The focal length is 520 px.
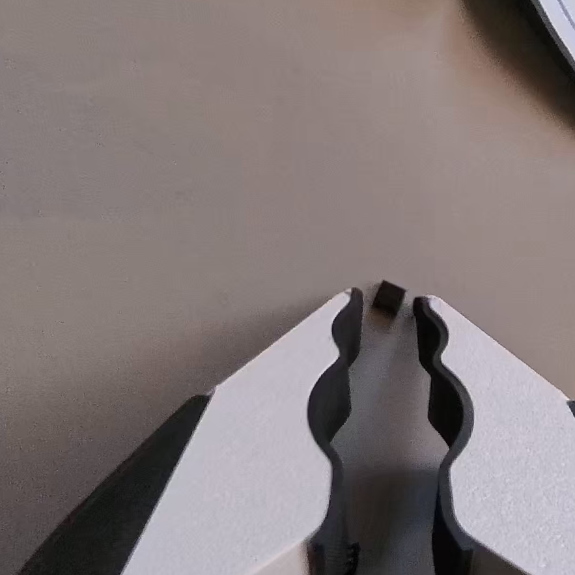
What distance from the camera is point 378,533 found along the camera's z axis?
0.440 feet

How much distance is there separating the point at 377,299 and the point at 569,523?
95mm

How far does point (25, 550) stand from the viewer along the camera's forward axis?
14.5 centimetres

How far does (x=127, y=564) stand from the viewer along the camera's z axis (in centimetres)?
6.9

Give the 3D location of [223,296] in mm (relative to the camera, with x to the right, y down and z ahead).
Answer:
(-16, 4, 161)

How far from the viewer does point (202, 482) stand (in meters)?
0.079

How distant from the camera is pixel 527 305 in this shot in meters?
0.149

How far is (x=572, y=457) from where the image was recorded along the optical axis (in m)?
0.074

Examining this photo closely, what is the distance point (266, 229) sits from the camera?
166mm

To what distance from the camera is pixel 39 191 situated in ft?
0.585

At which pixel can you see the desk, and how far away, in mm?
(109, 128), 183 mm

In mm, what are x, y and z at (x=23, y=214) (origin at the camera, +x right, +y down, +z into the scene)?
(-73, -19, 176)
